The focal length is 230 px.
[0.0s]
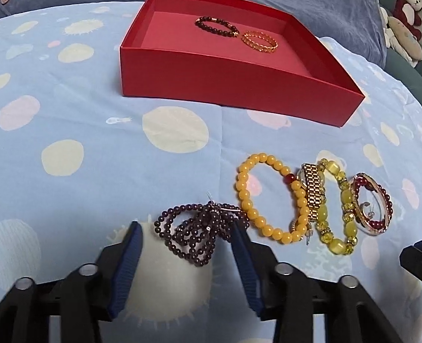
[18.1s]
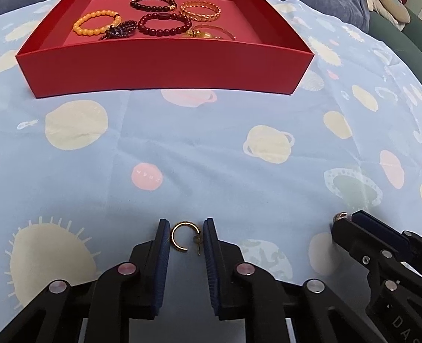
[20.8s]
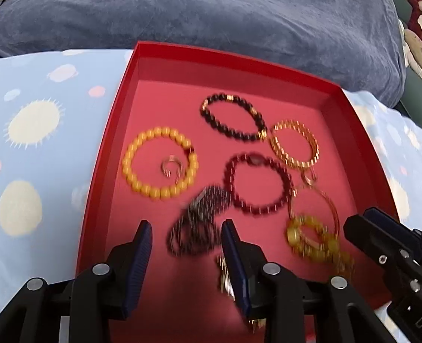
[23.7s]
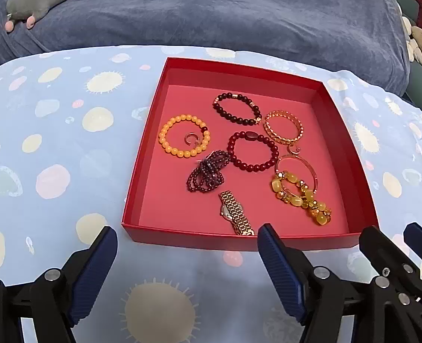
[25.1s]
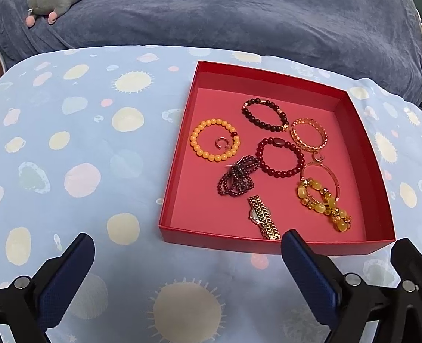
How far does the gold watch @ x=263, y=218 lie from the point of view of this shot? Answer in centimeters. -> around 22.8 centimetres
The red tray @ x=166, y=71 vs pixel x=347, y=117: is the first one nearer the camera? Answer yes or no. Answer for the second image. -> yes
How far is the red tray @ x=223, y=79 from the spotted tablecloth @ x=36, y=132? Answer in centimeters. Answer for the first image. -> around 16.1 centimetres
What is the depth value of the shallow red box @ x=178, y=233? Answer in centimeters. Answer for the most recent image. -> around 18.8 centimetres
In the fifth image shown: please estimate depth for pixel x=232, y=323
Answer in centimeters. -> around 17.4 centimetres
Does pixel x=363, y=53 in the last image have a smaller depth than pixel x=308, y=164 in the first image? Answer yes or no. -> no
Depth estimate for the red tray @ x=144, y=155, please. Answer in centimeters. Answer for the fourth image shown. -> around 21.6 centimetres
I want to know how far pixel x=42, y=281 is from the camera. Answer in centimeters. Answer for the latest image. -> around 5.5 centimetres
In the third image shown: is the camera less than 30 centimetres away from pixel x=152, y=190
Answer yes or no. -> yes
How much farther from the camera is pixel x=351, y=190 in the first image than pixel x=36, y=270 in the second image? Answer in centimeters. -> 8.4 centimetres
